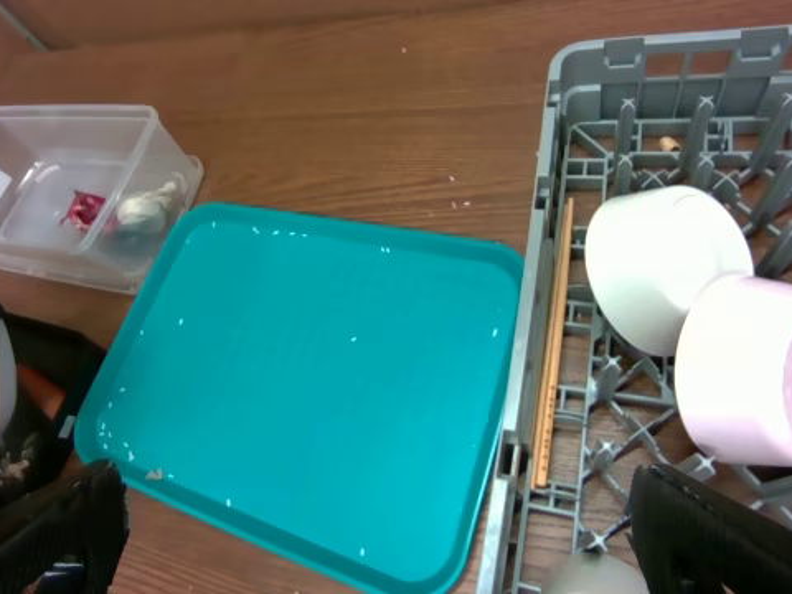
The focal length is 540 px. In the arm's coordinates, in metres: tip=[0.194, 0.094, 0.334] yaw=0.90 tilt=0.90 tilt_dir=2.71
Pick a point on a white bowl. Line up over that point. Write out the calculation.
White bowl: at (664, 240)
Where the gripper would land: (501, 527)
Error right in the picture ≈ 0.113 m
Error up in the picture ≈ 0.160 m
Picture right, in the arm's axes = (cos(yaw), sin(yaw)) = (cos(0.90), sin(0.90)) = (0.622, 0.783)
Picture up, in the arm's axes = (-sin(yaw), cos(yaw)) = (-0.783, 0.622)
Move = error right · picture right + error up · picture up = 0.113 · (0.622, 0.783) + 0.160 · (-0.783, 0.622) = (-0.055, 0.188) m
New position = tip + move = (0.194, 0.094) + (-0.055, 0.188) = (0.139, 0.282) m
Length of the move = √((-0.055)² + 0.188²) = 0.196 m
Lined up before moving (within 0.02 m)? 0.196 ≥ 0.02, so no
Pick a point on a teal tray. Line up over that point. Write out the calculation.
Teal tray: at (301, 385)
Where the gripper would land: (501, 527)
Error right in the picture ≈ -0.180 m
Error up in the picture ≈ 0.122 m
Picture right, in the arm's axes = (cos(yaw), sin(yaw)) = (cos(0.90), sin(0.90)) = (0.622, 0.783)
Picture up, in the arm's axes = (-sin(yaw), cos(yaw)) = (-0.783, 0.622)
Move = error right · picture right + error up · picture up = -0.180 · (0.622, 0.783) + 0.122 · (-0.783, 0.622) = (-0.207, -0.065) m
New position = tip + move = (0.194, 0.094) + (-0.207, -0.065) = (-0.013, 0.029) m
Length of the move = √((-0.207)² + (-0.065)²) = 0.217 m
Lined up before moving (within 0.02 m)? 0.217 ≥ 0.02, so no
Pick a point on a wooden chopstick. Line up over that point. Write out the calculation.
Wooden chopstick: at (560, 279)
Where the gripper would land: (501, 527)
Error right in the picture ≈ 0.057 m
Error up in the picture ≈ 0.189 m
Picture right, in the arm's axes = (cos(yaw), sin(yaw)) = (cos(0.90), sin(0.90)) = (0.622, 0.783)
Picture up, in the arm's axes = (-sin(yaw), cos(yaw)) = (-0.783, 0.622)
Move = error right · picture right + error up · picture up = 0.057 · (0.622, 0.783) + 0.189 · (-0.783, 0.622) = (-0.113, 0.162) m
New position = tip + move = (0.194, 0.094) + (-0.113, 0.162) = (0.081, 0.256) m
Length of the move = √((-0.113)² + 0.162²) = 0.198 m
Lined up before moving (within 0.02 m)? 0.198 ≥ 0.02, so no
